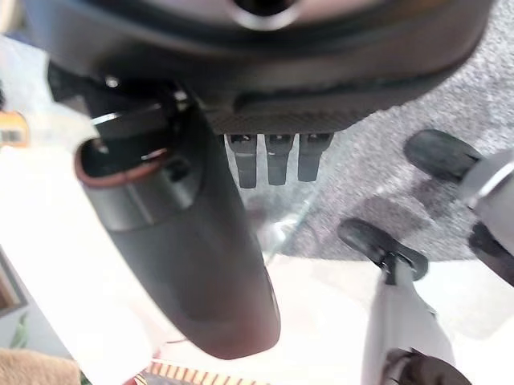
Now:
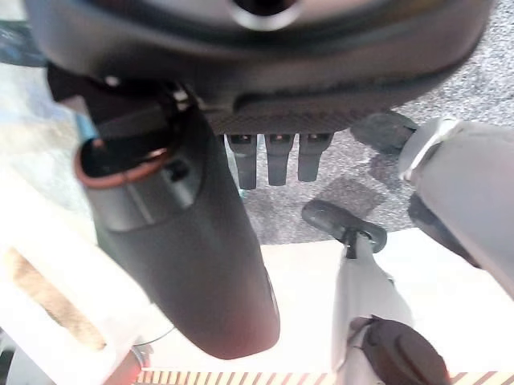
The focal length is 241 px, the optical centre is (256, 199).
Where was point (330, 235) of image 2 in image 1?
[366, 256]
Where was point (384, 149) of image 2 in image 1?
[437, 175]
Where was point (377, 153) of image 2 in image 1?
[429, 178]
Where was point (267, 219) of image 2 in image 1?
[300, 231]
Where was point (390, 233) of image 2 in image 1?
[433, 262]
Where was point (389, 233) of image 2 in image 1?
[432, 263]
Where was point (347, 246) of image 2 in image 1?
[386, 271]
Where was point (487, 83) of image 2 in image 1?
out of view
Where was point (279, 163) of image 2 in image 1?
on the gripper
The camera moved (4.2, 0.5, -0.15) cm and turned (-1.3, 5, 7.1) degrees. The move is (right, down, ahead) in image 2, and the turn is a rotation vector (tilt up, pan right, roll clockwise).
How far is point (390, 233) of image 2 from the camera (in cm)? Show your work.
Same point in image 1: (433, 262)
Lens distortion: small
With the camera's turn undone = (433, 262) rotated by (1.3, -5, -7.1) degrees = (407, 233)
Parallax in x = 407 − 390 = 17 px
Pixels from centre = 407 − 256 = 151 px
Depth = (focal length × move right − pixels from centre × move ahead) ÷ parallax = (241 × 4.2 − 151 × (-0.15)) ÷ 17 = (1012.2 − (-22.65)) ÷ 17 = 1034.85 ÷ 17 = 60.9 cm
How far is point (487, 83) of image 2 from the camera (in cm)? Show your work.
Same point in image 1: out of view, so can't triangulate
Estimated depth ≈ 45.7 cm
